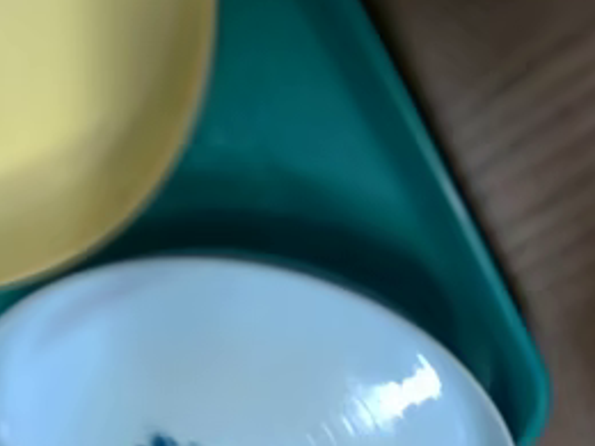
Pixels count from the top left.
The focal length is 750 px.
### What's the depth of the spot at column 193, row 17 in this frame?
Approximately 0.174 m

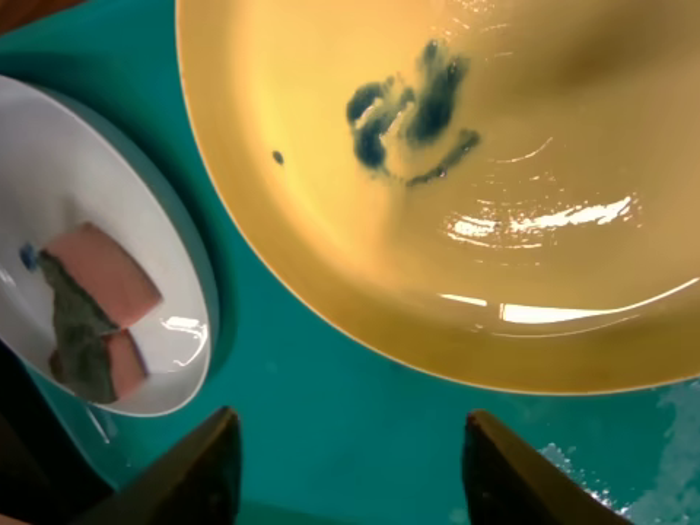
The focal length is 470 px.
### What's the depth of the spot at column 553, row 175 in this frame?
Approximately 0.148 m

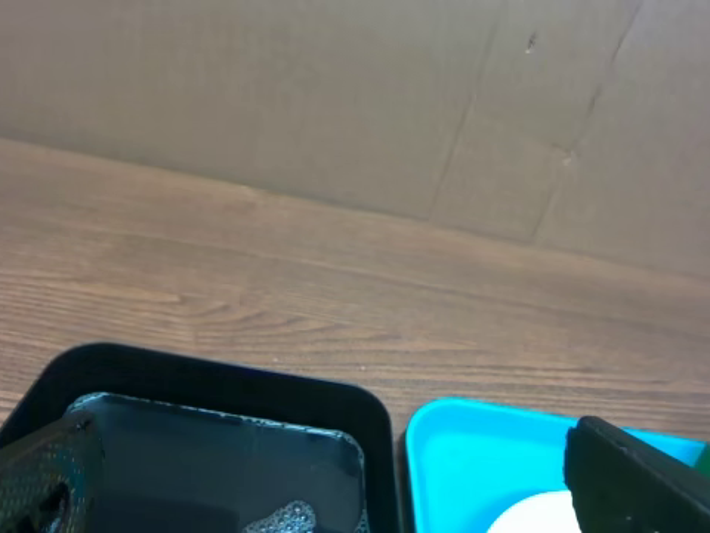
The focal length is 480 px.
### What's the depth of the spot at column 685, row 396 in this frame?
Approximately 0.437 m

